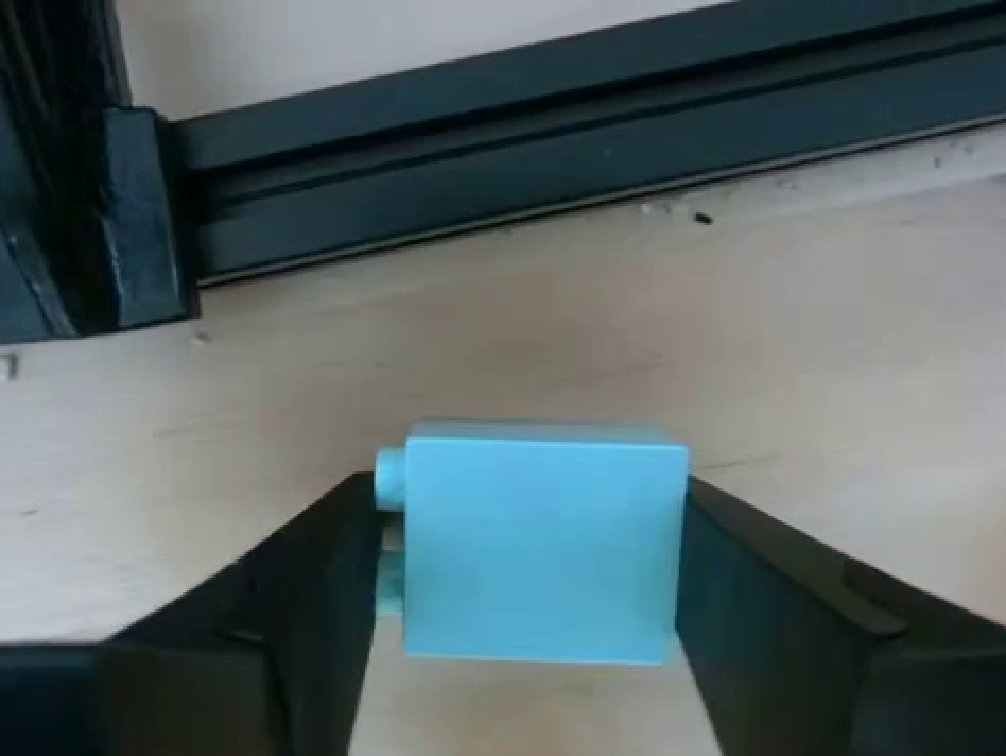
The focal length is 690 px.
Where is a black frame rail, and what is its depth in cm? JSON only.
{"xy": [98, 209], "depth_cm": 7.4}
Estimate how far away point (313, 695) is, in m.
0.07
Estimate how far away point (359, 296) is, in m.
0.10
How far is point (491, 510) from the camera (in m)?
0.09
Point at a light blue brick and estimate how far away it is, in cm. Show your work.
Position in the image: (540, 502)
Opposite edges: (406, 537), (677, 547)
Apparent span = sqrt((677 - 406)**2 + (547 - 537)**2) = 271 px
Physical span ~ 3.7 cm
Distance = focal length * physical span / apparent span = 690 * 3.7 / 271 = 9.4 cm
